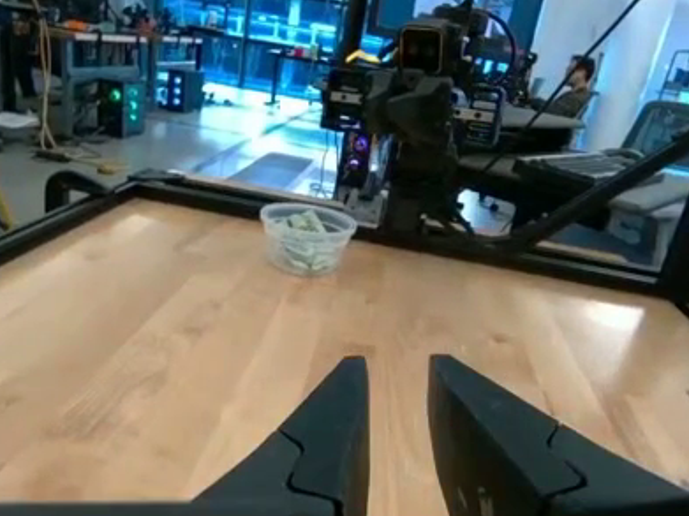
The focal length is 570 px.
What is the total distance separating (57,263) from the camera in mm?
549

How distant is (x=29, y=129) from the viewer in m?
3.825

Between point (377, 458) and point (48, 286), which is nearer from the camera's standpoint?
point (377, 458)

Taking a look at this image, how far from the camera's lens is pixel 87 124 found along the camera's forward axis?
4.354 m

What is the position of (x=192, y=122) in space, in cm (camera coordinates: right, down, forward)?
(-141.6, -126.2, 534.2)

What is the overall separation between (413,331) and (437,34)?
0.292 meters

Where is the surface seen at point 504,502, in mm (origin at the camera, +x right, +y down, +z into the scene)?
(19, 30, 68)

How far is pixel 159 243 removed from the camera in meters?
0.639

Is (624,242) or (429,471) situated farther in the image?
(624,242)

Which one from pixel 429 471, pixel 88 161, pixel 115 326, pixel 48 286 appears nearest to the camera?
pixel 429 471

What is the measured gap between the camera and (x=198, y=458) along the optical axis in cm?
33.1

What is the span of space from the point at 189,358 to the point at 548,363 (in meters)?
0.319

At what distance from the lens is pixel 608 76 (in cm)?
422.3

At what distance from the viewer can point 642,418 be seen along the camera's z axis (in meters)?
0.457

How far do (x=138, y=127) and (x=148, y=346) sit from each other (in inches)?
185.14

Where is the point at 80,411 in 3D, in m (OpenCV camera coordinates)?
(-0.166, 0.096, 0.353)

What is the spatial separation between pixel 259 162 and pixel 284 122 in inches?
35.31

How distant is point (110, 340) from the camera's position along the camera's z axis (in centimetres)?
43.6

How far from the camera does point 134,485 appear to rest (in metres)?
0.304

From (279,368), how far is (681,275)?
0.566 metres

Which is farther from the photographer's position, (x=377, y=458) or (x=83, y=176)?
(x=83, y=176)

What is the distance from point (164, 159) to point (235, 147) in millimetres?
715

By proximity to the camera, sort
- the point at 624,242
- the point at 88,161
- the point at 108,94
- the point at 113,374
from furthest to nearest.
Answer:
the point at 108,94 → the point at 88,161 → the point at 624,242 → the point at 113,374
